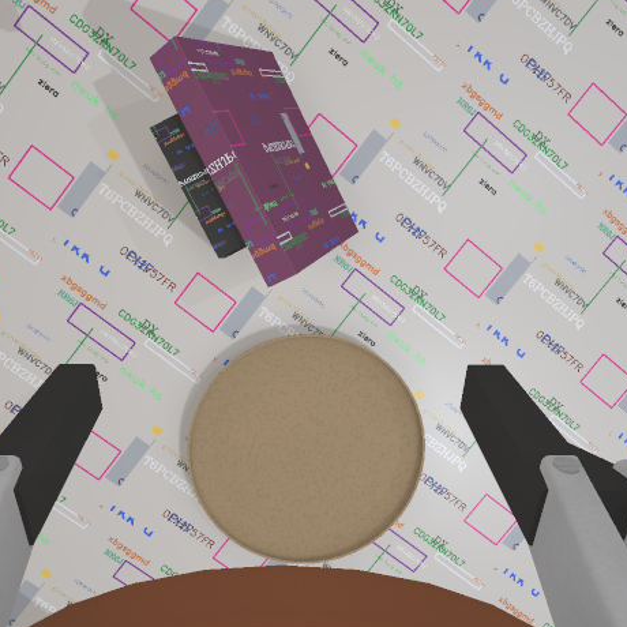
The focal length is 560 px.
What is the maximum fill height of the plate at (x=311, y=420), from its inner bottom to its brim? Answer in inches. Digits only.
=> 0.6
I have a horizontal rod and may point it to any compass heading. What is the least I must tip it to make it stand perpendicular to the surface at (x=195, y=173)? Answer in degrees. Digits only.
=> 90
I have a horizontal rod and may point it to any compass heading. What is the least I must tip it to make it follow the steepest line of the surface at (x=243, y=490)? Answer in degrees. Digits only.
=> 0
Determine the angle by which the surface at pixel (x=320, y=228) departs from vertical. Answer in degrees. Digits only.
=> 32
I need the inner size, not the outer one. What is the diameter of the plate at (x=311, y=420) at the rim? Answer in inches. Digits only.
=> 9.1
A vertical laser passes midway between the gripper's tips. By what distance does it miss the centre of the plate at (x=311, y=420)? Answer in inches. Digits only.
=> 6.4
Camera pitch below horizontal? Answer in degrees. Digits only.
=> 81
